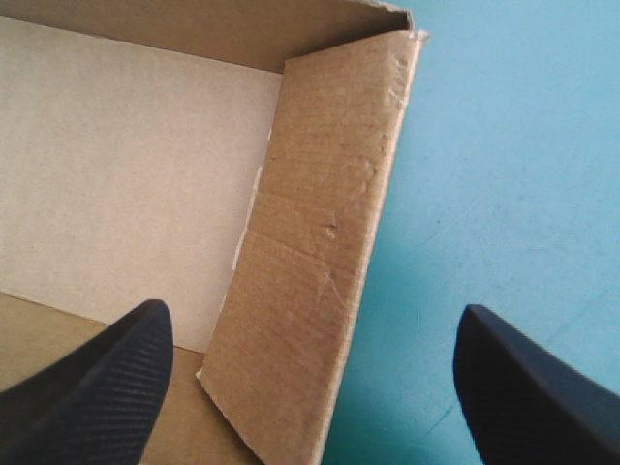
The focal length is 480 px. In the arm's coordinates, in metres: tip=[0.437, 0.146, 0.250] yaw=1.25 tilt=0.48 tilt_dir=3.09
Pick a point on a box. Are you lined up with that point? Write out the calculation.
Box: pixel (199, 147)
Spot straight below the gripper: (347, 292)
Error right in the picture ≈ -0.093 m
Error up in the picture ≈ 0.086 m
Picture right, in the arm's axes = (cos(yaw), sin(yaw)) = (cos(1.25), sin(1.25)) = (0.315, 0.949)
Picture up, in the arm's axes = (-sin(yaw), cos(yaw)) = (-0.949, 0.315)
Move = error right × picture right + error up × picture up = -0.093 × (0.315, 0.949) + 0.086 × (-0.949, 0.315) = (-0.111, -0.061) m
Target = tip + move = (0.437, 0.146) + (-0.111, -0.061) = (0.326, 0.085) m
Distance to move = √((-0.111)² + (-0.061)²) = 0.127 m
Lined up (within 0.02 m)? 0.127 ≥ 0.02, so no
